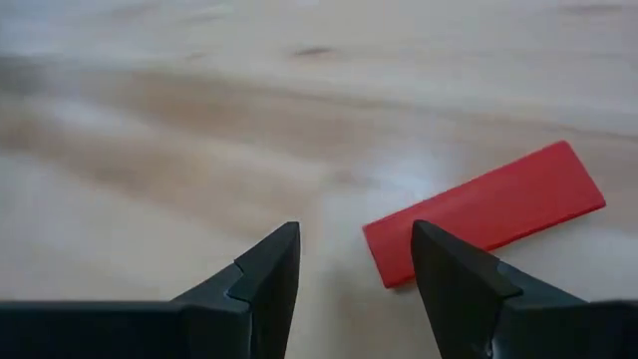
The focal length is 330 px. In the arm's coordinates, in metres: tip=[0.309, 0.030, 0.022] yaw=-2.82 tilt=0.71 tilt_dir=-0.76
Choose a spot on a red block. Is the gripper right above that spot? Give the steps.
Red block: pixel (486, 211)
Spot straight below the gripper: (374, 241)
Offset right in the picture ≈ 0.043 m
Offset up in the picture ≈ 0.010 m
Picture right, in the arm's axes = (cos(yaw), sin(yaw)) = (cos(-2.82), sin(-2.82)) = (-0.949, -0.316)
Picture up, in the arm's axes = (-sin(yaw), cos(yaw)) = (0.316, -0.949)
Move = offset right × picture right + offset up × picture up = 0.043 × (-0.949, -0.316) + 0.010 × (0.316, -0.949) = (-0.038, -0.023) m
New position = tip + move = (0.309, 0.030) + (-0.038, -0.023) = (0.271, 0.007) m
Distance to move = √((-0.038)² + (-0.023)²) = 0.044 m
Lined up (within 0.02 m)? 0.044 ≥ 0.02, so no
